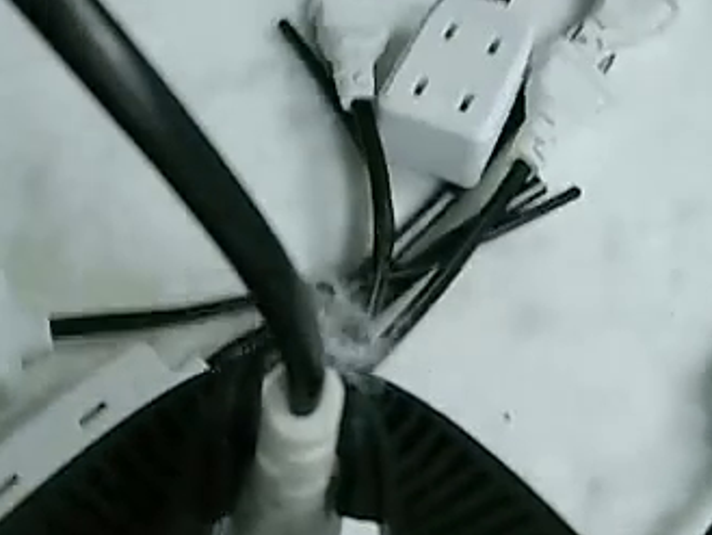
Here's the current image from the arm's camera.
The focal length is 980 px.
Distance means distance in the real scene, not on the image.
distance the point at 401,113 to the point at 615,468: 0.10 meters.
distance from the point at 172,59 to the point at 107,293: 0.07 meters.
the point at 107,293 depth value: 0.23 meters.
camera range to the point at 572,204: 0.26 meters.
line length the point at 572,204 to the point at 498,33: 0.05 meters.
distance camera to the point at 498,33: 0.26 meters.
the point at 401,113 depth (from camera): 0.25 meters.
